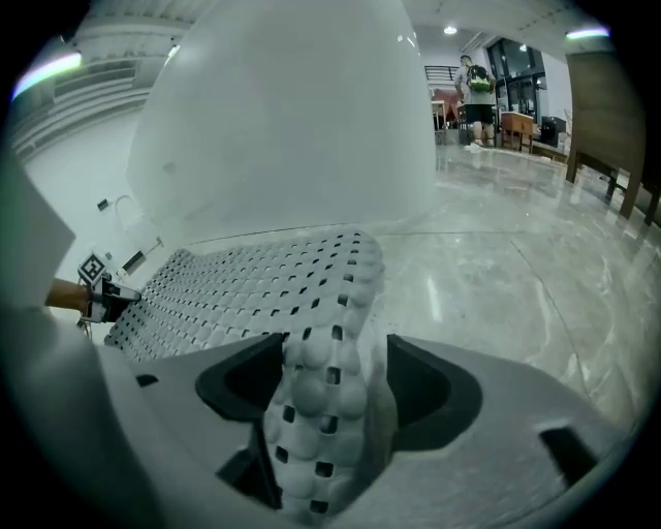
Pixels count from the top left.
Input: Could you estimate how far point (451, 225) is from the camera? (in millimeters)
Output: 210
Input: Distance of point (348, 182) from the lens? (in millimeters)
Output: 250
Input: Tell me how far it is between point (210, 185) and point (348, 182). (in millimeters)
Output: 379
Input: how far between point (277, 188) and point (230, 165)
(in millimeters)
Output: 135
